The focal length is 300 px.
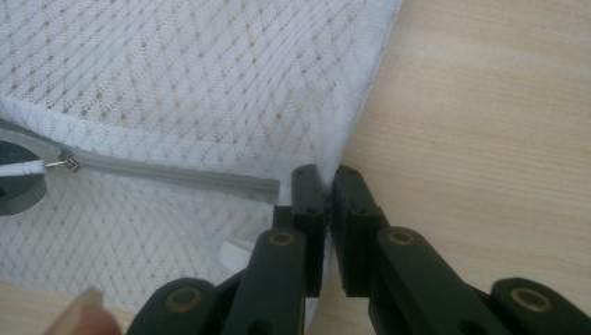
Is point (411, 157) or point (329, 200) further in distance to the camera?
point (411, 157)

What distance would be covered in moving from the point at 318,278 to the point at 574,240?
0.135 meters

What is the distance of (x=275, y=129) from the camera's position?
0.126m

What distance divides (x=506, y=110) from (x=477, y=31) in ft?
0.120

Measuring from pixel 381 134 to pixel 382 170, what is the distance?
0.017 m

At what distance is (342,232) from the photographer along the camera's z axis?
79mm

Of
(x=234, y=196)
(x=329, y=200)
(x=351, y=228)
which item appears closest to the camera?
(x=351, y=228)

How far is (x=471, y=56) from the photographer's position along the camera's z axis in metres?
0.130

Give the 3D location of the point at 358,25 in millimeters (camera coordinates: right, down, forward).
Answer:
(27, -59, 125)

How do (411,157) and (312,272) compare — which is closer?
(312,272)

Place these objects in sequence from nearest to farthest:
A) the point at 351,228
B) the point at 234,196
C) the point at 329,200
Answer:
the point at 351,228
the point at 329,200
the point at 234,196

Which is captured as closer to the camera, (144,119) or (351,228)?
(351,228)

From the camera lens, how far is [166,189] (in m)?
0.133

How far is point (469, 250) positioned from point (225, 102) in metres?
0.133

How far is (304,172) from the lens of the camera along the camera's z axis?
99mm

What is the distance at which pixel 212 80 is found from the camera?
0.138m

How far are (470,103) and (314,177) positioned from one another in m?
0.087

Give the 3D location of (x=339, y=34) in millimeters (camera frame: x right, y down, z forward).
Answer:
(19, -56, 127)

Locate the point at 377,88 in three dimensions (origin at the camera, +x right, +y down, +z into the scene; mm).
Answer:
(37, -35, 136)

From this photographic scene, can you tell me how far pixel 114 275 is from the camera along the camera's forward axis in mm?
153

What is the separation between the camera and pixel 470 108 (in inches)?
5.24

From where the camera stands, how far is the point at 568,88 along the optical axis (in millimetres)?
128

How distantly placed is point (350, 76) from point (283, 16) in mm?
40
